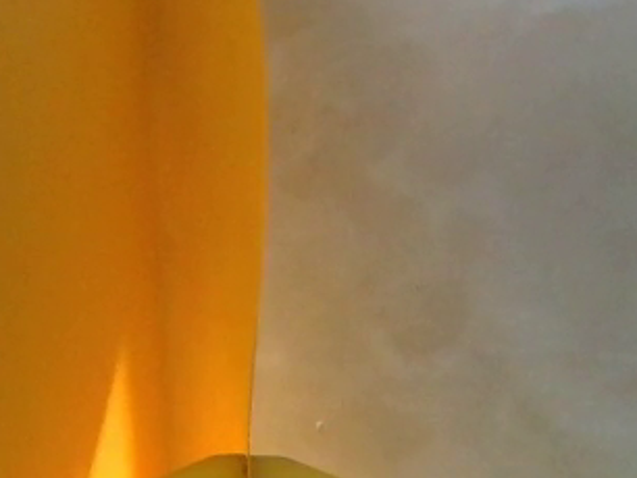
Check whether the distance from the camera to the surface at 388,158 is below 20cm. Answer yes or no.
yes
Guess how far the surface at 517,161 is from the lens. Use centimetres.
about 9.5cm
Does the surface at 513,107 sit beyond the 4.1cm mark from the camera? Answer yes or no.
yes
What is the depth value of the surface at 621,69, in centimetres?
about 8.8cm
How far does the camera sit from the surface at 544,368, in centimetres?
about 9.4cm
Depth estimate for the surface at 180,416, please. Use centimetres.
about 11.4cm
